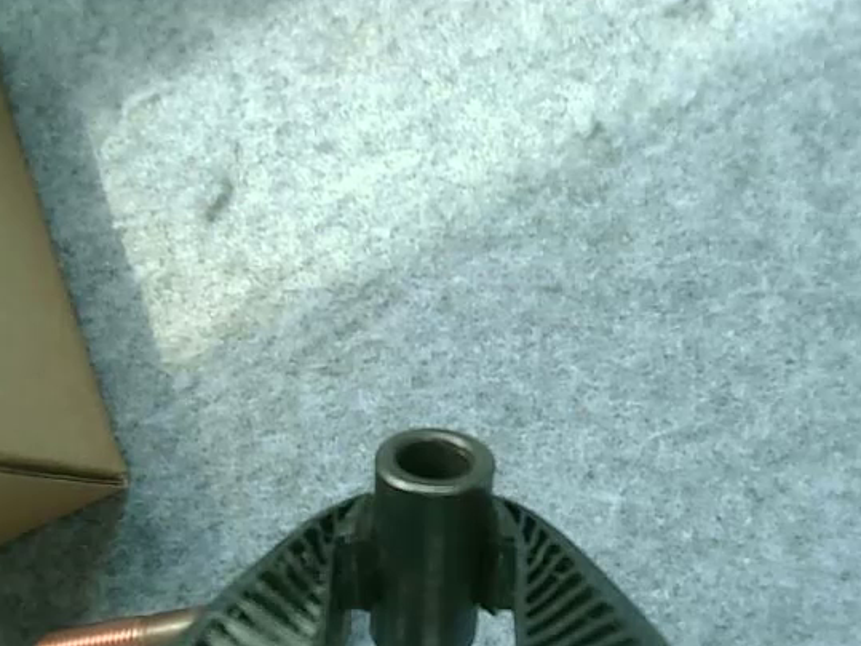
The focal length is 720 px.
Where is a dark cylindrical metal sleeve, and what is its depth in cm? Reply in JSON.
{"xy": [433, 514], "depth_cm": 10.4}
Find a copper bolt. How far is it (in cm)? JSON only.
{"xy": [131, 638], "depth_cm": 16.6}
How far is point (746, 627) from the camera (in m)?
0.160
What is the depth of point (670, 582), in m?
0.163
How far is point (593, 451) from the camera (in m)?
0.171
